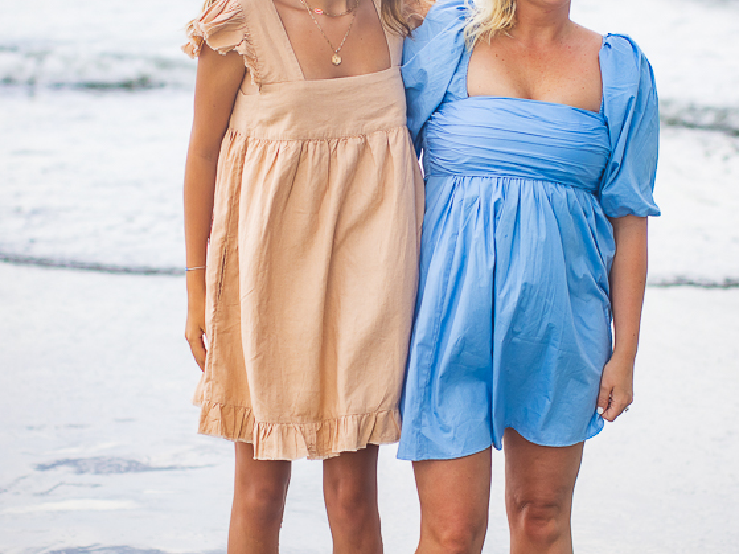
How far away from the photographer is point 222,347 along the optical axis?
2.42 meters

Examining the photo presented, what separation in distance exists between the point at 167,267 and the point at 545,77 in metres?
3.27

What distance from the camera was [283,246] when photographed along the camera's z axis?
7.69 ft

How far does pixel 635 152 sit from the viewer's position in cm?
236

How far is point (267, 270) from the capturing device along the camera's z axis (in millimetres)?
2338

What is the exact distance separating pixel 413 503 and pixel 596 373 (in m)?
1.17

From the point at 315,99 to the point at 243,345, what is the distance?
513mm

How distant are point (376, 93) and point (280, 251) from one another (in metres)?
0.38

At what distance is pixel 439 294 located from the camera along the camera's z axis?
232 cm

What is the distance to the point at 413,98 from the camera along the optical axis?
247 cm

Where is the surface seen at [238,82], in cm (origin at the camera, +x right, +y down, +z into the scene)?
(-26, -39, 239)

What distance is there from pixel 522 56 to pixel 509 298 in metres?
0.52

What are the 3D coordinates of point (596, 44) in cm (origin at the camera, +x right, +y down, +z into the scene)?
(48, -49, 245)

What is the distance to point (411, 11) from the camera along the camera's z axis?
2530 millimetres

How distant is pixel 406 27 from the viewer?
98.8 inches

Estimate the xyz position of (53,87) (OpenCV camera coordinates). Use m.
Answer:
(-2.39, -1.43, 9.01)

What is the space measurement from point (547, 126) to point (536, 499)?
766 millimetres

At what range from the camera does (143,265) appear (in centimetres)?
540
